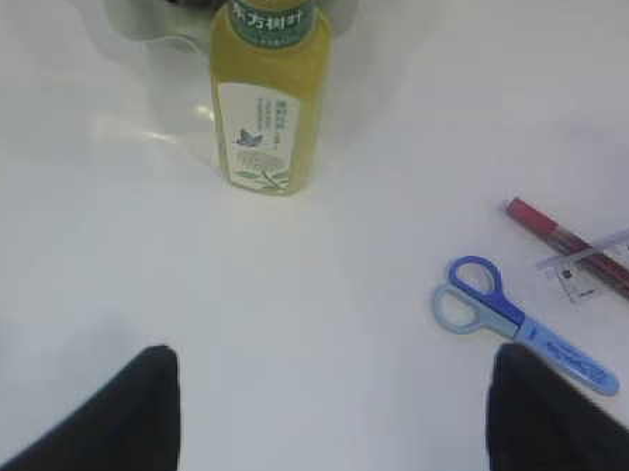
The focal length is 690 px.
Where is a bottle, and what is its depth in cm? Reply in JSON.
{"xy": [270, 44], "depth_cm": 32.7}
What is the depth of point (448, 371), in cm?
42.5
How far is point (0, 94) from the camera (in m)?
0.476
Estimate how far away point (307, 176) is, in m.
0.455
